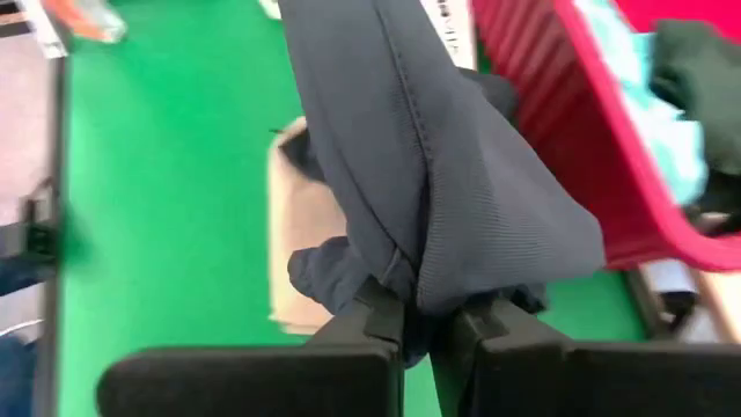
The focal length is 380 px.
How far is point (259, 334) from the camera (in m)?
0.47
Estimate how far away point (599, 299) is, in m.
0.47
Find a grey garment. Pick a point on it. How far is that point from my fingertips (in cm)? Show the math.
Where the fingertips would meet: at (406, 273), depth ≈ 10.9 cm
Grey garment: at (469, 226), depth ≈ 8.0 cm
Ahead = object depth − fingertip depth = 8.0 − 10.9 = -2.9 cm
Right of the fingertips ≈ 1.1 cm
Down from the fingertips ≈ -1.5 cm
Straight-line distance = √(ahead² + right² + down²) = √((-2.9)² + 1.1² + (-1.5)²) = 3.4 cm
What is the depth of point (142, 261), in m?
0.50
